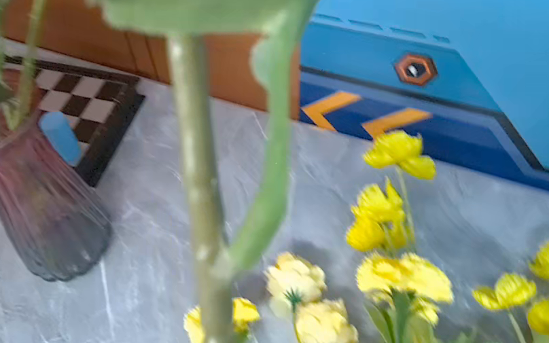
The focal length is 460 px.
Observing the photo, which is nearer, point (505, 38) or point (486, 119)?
point (505, 38)

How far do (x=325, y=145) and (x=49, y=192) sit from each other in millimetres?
337

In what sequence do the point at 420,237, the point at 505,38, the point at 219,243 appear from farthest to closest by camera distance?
1. the point at 420,237
2. the point at 505,38
3. the point at 219,243

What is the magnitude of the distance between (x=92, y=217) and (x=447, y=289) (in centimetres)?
34.7

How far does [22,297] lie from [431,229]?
45.7 centimetres

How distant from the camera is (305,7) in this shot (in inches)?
2.52

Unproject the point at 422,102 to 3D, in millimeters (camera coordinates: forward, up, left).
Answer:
(551, 79, -169)

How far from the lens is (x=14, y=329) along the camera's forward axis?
0.48 meters

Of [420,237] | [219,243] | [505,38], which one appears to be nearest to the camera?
[219,243]

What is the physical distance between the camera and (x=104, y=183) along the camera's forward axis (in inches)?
22.74

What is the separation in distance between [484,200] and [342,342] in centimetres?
24.0

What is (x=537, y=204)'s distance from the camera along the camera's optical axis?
54.8cm

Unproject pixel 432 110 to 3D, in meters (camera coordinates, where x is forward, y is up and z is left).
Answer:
(0.553, 0.070, -0.181)

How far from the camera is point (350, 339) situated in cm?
44.7

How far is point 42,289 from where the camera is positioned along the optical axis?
0.50 meters

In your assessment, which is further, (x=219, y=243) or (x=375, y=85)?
(x=375, y=85)

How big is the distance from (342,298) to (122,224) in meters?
0.26

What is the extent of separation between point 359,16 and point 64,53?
20.75 inches

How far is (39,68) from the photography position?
0.65m

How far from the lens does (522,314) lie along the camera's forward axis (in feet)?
1.57

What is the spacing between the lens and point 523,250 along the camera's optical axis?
1.701 feet

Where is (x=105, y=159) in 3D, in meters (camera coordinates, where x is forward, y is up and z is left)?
(0.589, 0.017, 0.227)
